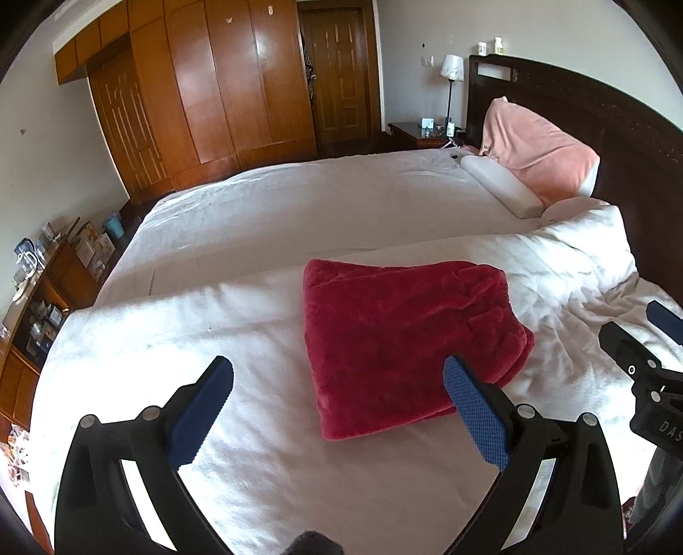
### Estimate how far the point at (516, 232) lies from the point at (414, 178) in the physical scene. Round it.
~54 cm.

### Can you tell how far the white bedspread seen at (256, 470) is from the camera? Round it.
~30 cm.

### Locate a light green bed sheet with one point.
Not in view.

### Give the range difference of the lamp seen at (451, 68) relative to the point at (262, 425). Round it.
~77 cm.

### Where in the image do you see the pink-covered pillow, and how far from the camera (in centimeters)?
(538, 158), 80 cm

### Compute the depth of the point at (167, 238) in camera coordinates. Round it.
~96 cm.

